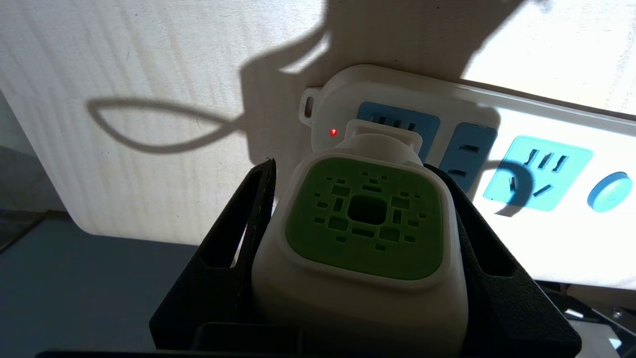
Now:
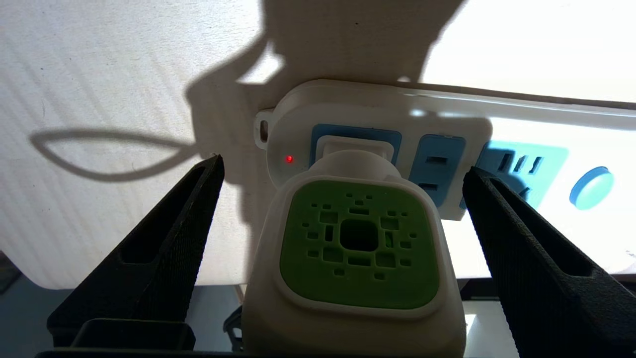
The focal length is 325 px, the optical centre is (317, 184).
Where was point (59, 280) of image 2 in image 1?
[101, 225]
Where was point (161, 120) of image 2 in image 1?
[234, 78]
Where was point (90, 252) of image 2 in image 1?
[135, 201]
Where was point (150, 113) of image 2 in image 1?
[225, 69]
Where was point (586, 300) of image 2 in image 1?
on the gripper
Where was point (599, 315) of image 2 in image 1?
on the gripper
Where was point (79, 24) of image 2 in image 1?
out of view
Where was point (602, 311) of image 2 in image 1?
on the gripper
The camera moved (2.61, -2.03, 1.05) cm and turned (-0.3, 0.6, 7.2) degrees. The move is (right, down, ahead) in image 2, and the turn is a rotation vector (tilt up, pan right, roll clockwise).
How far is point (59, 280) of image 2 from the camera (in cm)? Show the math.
Same point in image 1: (101, 225)
Lens distortion: small
With the camera's turn undone = (101, 225) rotated by (0.3, -0.6, -7.2) degrees = (103, 251)
Disparity in x = 103 - 59 = 44 px
Pixels from centre = 103 - 317 = -214 px
Depth = (focal length * move right - pixels from centre * move ahead) / disparity = (325 * 2.61 - (-214) * 1.05) / 44 = (848.25 - (-224.7)) / 44 = 1072.95 / 44 = 24.4 cm
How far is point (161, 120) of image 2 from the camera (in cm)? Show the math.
Same point in image 1: (234, 78)
Lens distortion: small
With the camera's turn undone = (234, 78) rotated by (0.3, -0.6, -7.2) degrees = (217, 87)
Disparity in x = 217 - 161 = 56 px
Pixels from centre = 217 - 317 = -100 px
Depth = (focal length * move right - pixels from centre * move ahead) / disparity = (325 * 2.61 - (-100) * 1.05) / 56 = (848.25 - (-105)) / 56 = 953.25 / 56 = 17.0 cm
